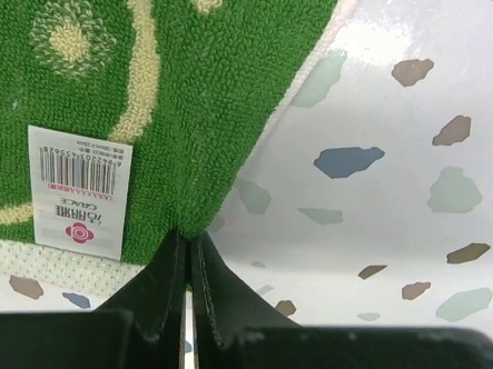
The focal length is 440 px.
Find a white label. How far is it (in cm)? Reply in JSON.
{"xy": [79, 172], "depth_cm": 13.3}
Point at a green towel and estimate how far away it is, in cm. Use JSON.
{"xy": [156, 33], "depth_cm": 10.8}
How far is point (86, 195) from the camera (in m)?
0.138
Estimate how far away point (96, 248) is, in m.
0.152
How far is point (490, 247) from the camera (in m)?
0.148
